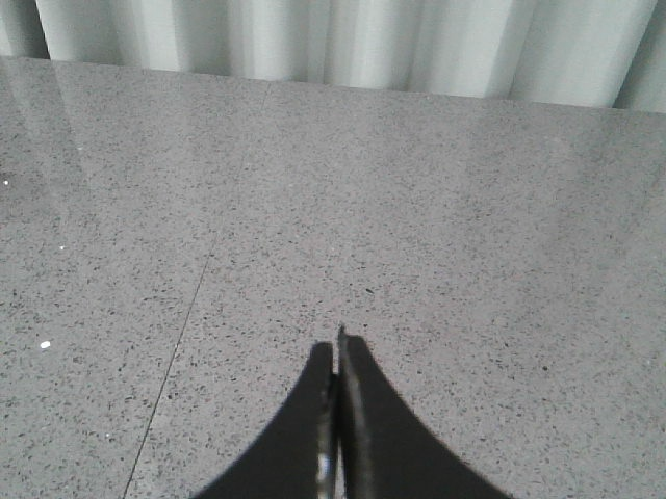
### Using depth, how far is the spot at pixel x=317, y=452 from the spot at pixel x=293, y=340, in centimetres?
About 26.8 cm.

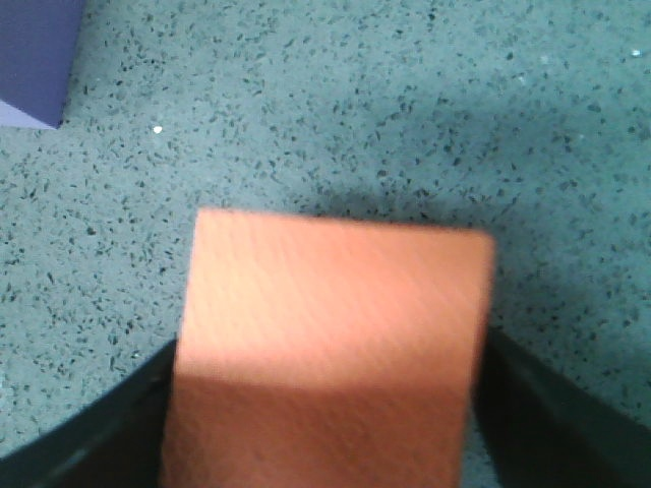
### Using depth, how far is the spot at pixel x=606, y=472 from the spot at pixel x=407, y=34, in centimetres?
About 14.3 cm.

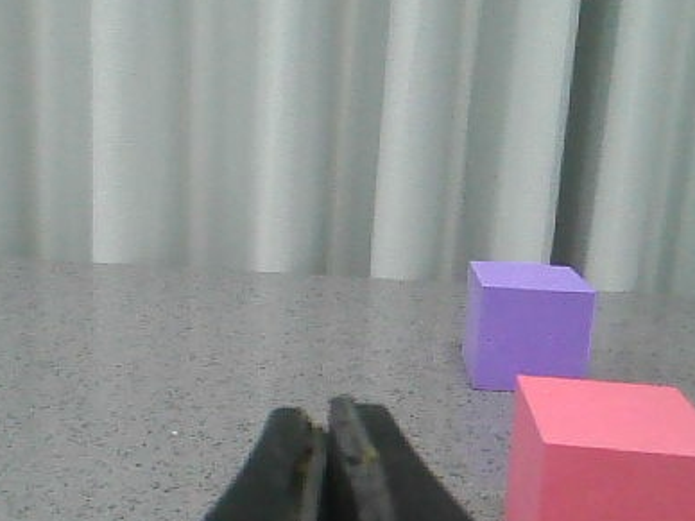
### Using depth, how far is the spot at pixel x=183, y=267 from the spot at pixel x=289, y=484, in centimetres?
About 64.2 cm.

